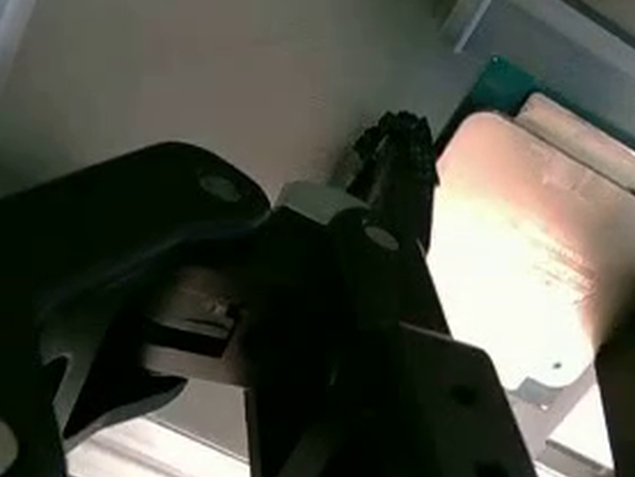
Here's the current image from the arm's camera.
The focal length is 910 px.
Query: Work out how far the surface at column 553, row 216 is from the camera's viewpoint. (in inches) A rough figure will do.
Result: 6 inches.
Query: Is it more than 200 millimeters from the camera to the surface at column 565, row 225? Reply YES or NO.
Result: NO.
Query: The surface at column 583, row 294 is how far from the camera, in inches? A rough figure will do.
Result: 6 inches.
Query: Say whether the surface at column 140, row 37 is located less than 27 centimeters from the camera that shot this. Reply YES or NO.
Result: YES.
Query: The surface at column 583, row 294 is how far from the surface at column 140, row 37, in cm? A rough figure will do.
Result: 10 centimeters.
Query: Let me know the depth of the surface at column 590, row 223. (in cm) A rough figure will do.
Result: 14 centimeters.
